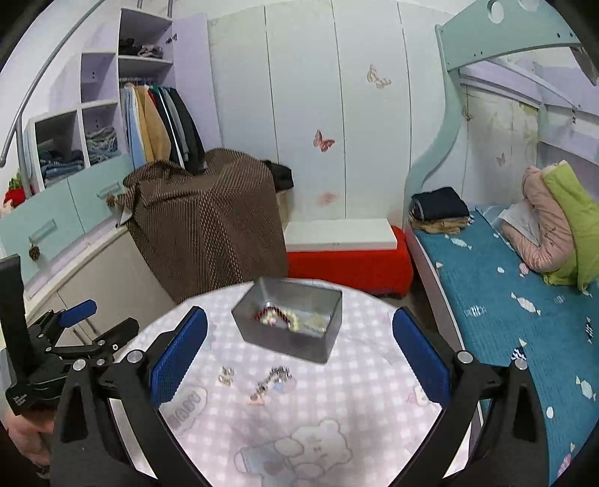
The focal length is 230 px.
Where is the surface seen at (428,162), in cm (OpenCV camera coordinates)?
(75.8, -48.2, 114.9)

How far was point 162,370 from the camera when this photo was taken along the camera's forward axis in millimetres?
61

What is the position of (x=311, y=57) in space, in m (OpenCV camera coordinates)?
(0.067, -1.039, 0.976)

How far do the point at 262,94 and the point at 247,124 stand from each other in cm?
20.6

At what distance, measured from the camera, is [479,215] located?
116.6 centimetres

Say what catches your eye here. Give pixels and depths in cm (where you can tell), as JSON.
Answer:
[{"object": "pink pendant", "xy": [261, 387], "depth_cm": 26.8}, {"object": "grey metal tin", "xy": [288, 326]}, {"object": "round table", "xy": [337, 408], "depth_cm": 23.2}, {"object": "brown-draped cabinet", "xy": [209, 221], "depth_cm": 69.7}, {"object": "dark red bead bracelet", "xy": [267, 313]}, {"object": "blue cover", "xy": [524, 300]}]

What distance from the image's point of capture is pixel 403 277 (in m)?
1.187

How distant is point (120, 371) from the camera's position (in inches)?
1.99

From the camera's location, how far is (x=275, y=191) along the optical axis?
3.802 ft

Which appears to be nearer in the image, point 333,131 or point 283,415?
point 283,415

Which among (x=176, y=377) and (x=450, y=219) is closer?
(x=176, y=377)

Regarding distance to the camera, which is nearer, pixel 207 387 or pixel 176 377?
pixel 176 377

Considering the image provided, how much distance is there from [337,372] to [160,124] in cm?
122.3

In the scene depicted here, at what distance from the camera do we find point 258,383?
0.274 meters

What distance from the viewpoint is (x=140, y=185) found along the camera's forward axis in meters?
0.773

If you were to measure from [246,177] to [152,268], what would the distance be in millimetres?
587

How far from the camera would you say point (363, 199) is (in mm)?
1369

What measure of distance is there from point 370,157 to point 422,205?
0.407 meters
